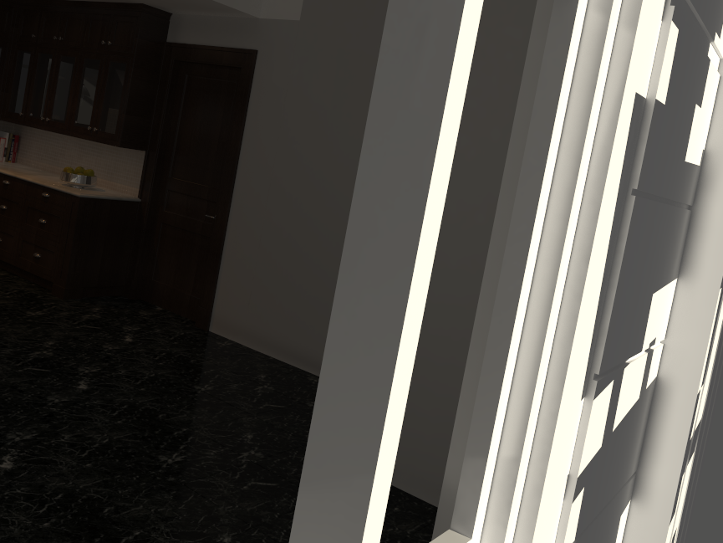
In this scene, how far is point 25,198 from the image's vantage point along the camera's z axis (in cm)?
669

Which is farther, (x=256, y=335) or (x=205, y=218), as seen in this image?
(x=205, y=218)

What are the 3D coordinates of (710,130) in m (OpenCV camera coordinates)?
(1.36, -0.55, 2.81)

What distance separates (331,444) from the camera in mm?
1361

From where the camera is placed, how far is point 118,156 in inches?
271

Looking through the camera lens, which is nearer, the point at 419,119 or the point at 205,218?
the point at 419,119

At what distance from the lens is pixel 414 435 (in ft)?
12.6

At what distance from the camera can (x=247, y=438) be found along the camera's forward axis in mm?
4157

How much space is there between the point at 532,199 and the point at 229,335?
178 inches

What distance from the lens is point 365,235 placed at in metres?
1.31

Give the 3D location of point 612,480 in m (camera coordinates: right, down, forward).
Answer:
(0.86, 0.72, 2.61)

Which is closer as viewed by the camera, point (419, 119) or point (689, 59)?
point (419, 119)

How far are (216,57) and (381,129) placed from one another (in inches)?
205

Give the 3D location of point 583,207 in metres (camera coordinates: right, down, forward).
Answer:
(0.58, -0.17, 1.89)

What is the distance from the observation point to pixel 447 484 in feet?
7.00

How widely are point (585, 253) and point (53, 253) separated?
559 cm

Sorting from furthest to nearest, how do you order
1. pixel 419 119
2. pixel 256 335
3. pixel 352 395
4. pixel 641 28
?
pixel 256 335
pixel 641 28
pixel 352 395
pixel 419 119

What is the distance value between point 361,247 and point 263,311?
181 inches

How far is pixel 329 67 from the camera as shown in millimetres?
5418

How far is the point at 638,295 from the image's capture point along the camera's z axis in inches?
92.5

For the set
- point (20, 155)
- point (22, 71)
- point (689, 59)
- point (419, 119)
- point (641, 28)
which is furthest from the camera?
point (20, 155)

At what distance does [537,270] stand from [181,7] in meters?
5.08

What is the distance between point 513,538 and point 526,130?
1.09 metres
